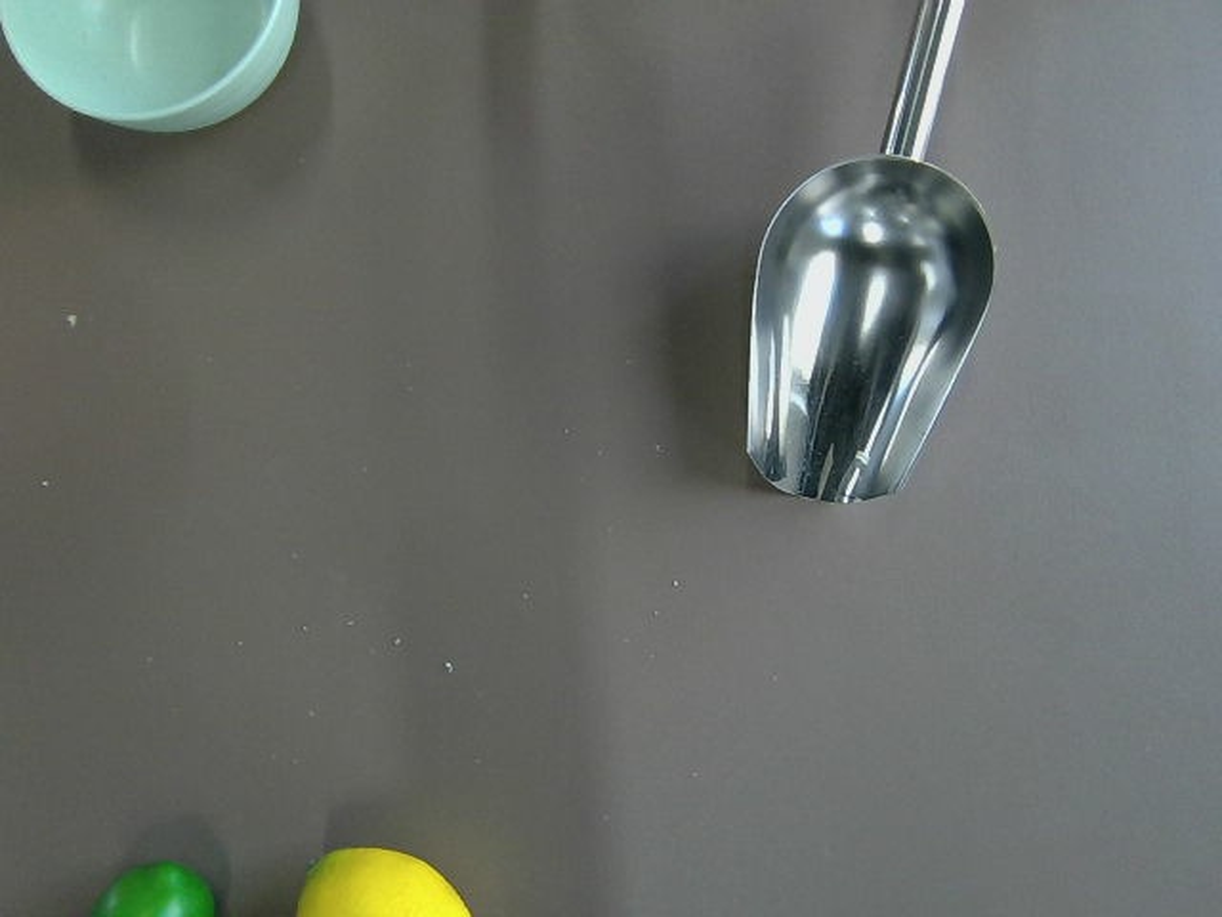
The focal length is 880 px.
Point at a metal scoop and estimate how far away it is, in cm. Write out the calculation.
Pixel: (875, 256)
Edge pixels: (762, 243), (991, 256)
Apparent span = √((991 − 762)² + (256 − 243)²) = 229 px
Physical span ≈ 9.5 cm
Depth = focal length × physical span ÷ apparent span = 880 × 9.5 ÷ 229 = 36.5 cm
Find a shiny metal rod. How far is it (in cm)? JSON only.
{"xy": [913, 109], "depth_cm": 37.0}
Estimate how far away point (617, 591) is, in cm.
41.3
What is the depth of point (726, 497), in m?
0.41
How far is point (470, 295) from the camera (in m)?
0.43
